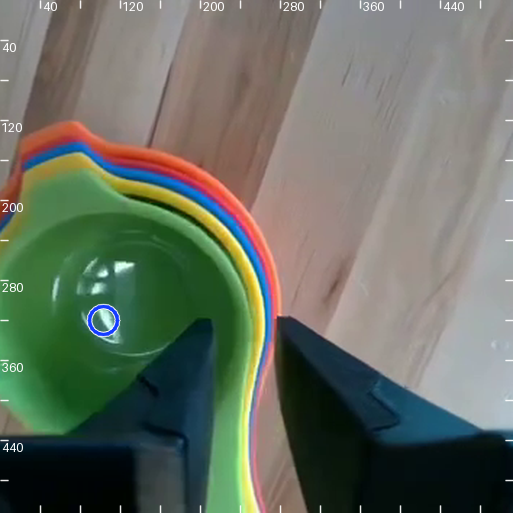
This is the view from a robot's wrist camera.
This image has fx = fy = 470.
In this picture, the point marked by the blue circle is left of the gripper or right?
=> left
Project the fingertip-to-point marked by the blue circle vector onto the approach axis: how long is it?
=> ~21 millimetres
